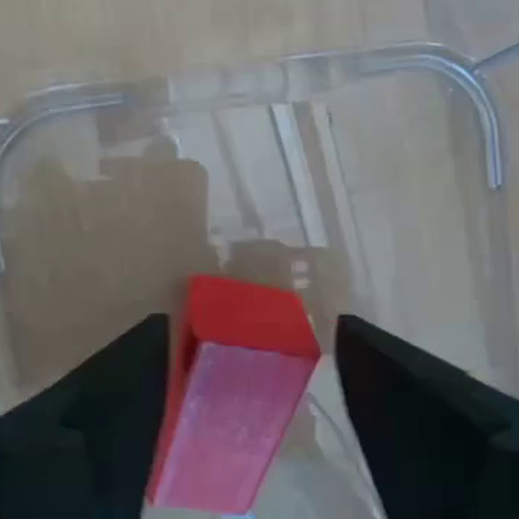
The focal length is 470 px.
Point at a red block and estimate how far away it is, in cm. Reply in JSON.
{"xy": [232, 382], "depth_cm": 9.8}
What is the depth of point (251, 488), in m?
0.108
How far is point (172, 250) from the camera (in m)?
0.122
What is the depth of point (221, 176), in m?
0.122
